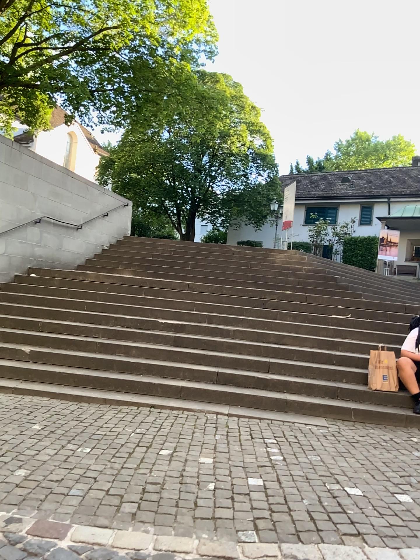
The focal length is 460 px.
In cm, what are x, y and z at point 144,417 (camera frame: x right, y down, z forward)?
(-62, 138, 445)

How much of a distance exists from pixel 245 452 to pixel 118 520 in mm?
1375

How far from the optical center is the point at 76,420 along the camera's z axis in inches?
166

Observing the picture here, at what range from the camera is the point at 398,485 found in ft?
10.8

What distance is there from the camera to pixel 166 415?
457 cm

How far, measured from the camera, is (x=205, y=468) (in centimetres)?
334

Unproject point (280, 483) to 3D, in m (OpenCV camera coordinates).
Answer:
(0.48, 1.43, 3.18)

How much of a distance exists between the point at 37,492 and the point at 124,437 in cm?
109

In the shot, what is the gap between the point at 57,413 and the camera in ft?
14.3

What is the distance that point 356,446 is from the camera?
4055mm

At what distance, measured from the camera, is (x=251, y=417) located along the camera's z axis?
15.3ft

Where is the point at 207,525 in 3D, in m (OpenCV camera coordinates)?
(-0.01, 1.40, 2.60)

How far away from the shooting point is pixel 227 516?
106 inches

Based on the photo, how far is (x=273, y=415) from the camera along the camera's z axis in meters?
4.80
